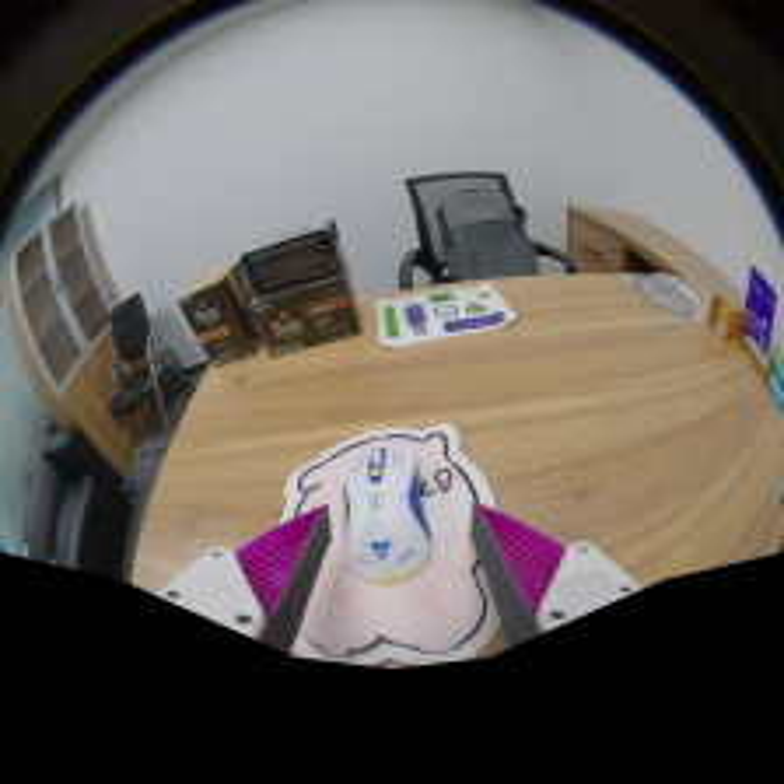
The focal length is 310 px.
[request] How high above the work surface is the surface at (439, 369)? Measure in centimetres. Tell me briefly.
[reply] Relative to the work surface, the height of the surface at (439, 369) is 0.0 centimeters.
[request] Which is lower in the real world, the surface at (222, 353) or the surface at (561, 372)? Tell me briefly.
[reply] Of the surface at (222, 353) and the surface at (561, 372), the surface at (561, 372) is lower.
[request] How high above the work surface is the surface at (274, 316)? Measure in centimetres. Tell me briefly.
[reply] Measured up from the work surface, the surface at (274, 316) is at 6.8 centimeters.
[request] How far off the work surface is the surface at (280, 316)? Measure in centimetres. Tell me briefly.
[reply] The surface at (280, 316) is 6.5 centimeters above the work surface.
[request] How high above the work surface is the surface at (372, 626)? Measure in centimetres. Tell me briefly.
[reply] The surface at (372, 626) is 1.7 centimeters above the work surface.
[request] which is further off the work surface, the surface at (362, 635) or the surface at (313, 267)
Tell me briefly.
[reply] Of the surface at (362, 635) and the surface at (313, 267), the surface at (313, 267) is higher.
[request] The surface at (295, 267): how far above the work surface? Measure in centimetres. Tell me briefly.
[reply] Relative to the work surface, the height of the surface at (295, 267) is 12.8 centimeters.
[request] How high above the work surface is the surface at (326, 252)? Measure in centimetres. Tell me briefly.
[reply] The surface at (326, 252) is 13.7 centimeters above the work surface.
